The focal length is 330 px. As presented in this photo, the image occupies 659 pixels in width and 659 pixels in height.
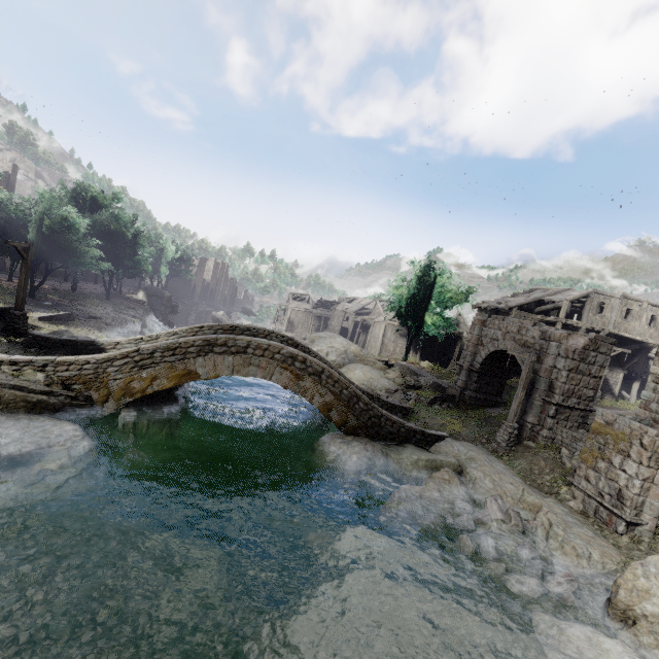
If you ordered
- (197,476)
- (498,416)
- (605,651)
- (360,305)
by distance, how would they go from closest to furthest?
(605,651)
(197,476)
(498,416)
(360,305)

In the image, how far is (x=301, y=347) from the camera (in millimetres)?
18234

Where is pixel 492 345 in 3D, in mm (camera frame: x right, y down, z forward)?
(10378, 1015, 20953)

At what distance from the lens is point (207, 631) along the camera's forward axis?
6977 mm

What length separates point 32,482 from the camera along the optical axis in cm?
925

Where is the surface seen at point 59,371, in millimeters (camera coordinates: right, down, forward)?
(-10119, 1561, 12336)

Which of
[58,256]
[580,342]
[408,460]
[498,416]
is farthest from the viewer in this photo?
[58,256]

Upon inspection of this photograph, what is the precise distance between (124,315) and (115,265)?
920 centimetres

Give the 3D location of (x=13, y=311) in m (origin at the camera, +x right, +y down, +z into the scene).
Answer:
(-15.98, -0.91, 16.69)

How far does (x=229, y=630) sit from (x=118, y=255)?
139 feet

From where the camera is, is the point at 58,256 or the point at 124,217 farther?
the point at 124,217

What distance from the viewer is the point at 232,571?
849 cm

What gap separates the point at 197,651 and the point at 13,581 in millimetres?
4199

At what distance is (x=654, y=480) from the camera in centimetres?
1084

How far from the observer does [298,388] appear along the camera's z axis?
14.6 meters

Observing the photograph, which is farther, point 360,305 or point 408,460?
point 360,305

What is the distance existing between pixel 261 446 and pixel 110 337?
58.2ft

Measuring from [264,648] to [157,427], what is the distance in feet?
31.0

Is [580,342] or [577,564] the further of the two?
[580,342]

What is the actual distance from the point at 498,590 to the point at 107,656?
9281 mm

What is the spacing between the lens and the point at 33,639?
6113 mm

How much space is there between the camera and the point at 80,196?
37.2 m

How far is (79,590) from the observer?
7168 mm
